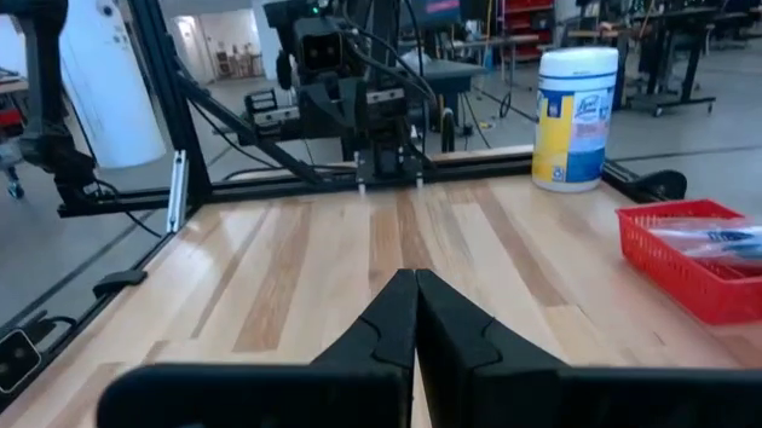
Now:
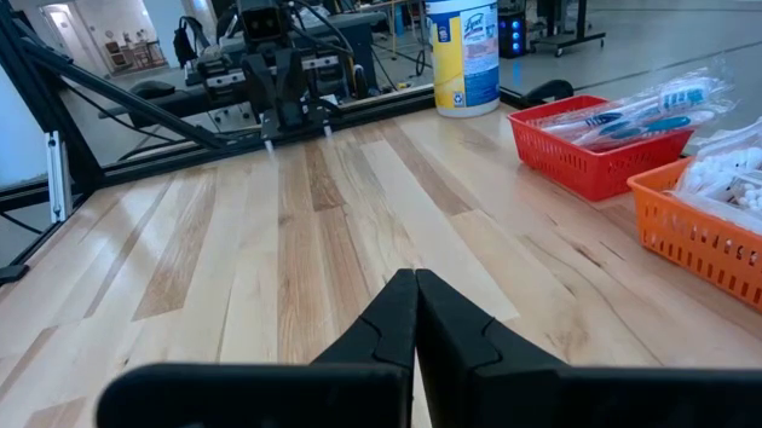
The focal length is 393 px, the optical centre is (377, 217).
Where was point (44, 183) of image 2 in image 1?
[163, 191]
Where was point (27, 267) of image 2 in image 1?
[145, 274]
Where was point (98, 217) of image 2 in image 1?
[204, 233]
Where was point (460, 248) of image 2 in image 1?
[553, 347]
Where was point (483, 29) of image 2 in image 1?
[596, 111]
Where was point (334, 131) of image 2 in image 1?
[425, 183]
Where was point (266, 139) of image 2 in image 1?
[361, 183]
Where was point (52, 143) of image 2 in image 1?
[179, 160]
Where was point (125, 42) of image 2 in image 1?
[233, 53]
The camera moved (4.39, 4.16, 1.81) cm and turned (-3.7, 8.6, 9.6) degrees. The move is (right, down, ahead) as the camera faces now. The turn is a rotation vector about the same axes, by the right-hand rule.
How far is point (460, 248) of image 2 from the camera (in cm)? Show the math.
Same point in image 1: (553, 347)
Lens distortion: small
With the camera's turn undone = (553, 347) rotated by (3.7, -8.6, -9.6) degrees = (500, 289)
Shift in y = 289 − 248 = 41 px
Pixels from centre = 289 − 217 = 72 px
Depth = (focal length × move down − pixels from centre × move ahead) ÷ shift = (393 × 4.16 − 72 × 1.81) ÷ 41 = (1634.88 − 130.32) ÷ 41 = 1504.56 ÷ 41 = 36.7 cm
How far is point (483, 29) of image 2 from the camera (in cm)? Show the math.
Same point in image 1: (596, 111)
Lens distortion: small
With the camera's turn undone = (596, 111) rotated by (3.7, -8.6, -9.6) degrees = (507, 62)
Shift in y = 62 − 29 = 33 px
Pixels from centre = 62 − 217 = -155 px
Depth = (focal length × move down − pixels from centre × move ahead) ÷ shift = (393 × 4.16 − (-155) × 1.81) ÷ 33 = (1634.88 − (-280.55)) ÷ 33 = 1915.43 ÷ 33 = 58.0 cm
